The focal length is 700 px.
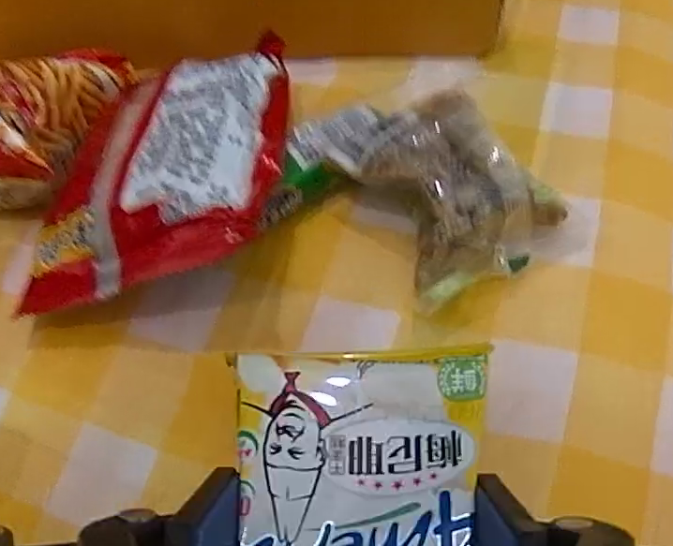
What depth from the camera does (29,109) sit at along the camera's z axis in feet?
0.76

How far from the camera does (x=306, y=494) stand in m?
0.13

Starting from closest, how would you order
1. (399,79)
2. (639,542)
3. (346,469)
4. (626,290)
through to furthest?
(346,469) < (639,542) < (626,290) < (399,79)

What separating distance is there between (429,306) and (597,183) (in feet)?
0.27

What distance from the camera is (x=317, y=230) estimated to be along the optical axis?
0.23 m

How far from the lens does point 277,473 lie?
0.13m

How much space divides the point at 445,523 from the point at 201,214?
0.340 ft

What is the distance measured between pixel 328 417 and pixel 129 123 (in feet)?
0.42

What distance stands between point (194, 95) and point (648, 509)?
184 millimetres

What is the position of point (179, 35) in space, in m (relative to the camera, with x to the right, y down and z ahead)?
(-0.064, -0.097, 0.270)

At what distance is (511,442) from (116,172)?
0.14 meters

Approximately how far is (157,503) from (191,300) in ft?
0.22

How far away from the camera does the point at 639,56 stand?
0.28 meters

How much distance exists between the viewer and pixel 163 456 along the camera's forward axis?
7.64 inches

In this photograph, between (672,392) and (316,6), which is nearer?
(672,392)

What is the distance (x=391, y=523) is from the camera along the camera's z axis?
127 mm

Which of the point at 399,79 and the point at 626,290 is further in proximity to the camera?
the point at 399,79

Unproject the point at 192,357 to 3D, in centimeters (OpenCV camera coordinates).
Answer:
(-4.4, 2.5, 21.1)

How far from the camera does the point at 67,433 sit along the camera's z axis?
199mm

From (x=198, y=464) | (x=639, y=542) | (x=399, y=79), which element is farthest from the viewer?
(x=399, y=79)

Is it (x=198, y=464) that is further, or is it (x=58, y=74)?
(x=58, y=74)

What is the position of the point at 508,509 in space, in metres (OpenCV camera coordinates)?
(0.029, 0.039, 0.111)

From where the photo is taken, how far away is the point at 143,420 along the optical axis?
200 millimetres
